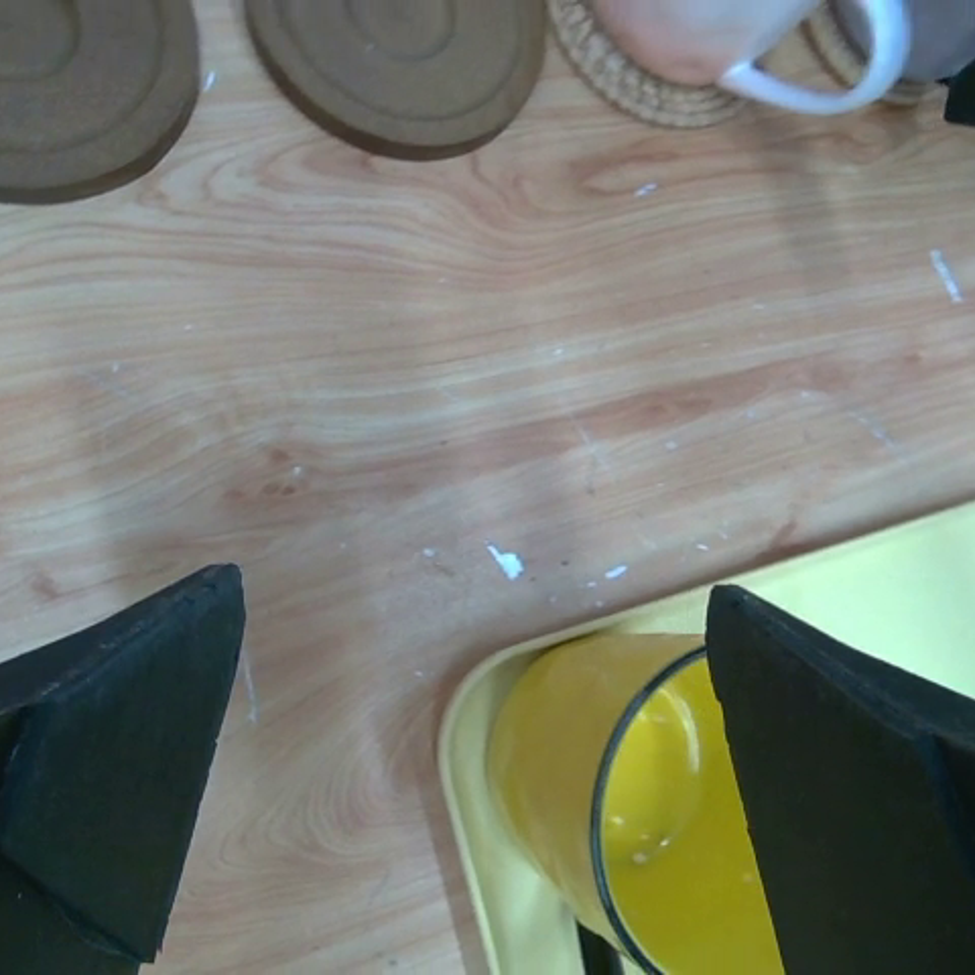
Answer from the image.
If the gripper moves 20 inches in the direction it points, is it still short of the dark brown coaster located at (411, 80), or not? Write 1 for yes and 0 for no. 0
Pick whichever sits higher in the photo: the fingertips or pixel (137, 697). the fingertips
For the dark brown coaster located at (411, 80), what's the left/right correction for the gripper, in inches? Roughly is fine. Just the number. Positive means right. -1
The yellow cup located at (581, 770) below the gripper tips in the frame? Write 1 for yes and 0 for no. 1
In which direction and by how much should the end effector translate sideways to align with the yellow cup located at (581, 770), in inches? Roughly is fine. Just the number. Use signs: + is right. +1
